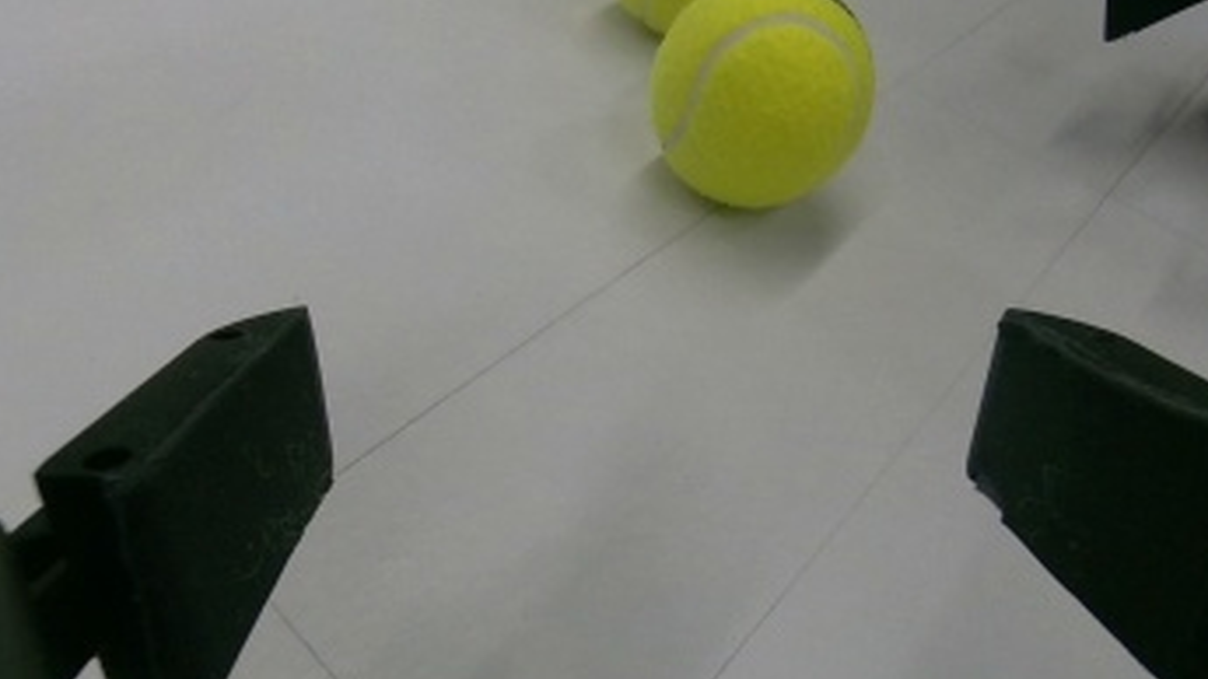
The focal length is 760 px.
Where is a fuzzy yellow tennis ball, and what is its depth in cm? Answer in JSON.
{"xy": [765, 68], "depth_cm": 19.9}
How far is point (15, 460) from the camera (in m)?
0.166
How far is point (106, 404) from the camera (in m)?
0.177
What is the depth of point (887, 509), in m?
0.184
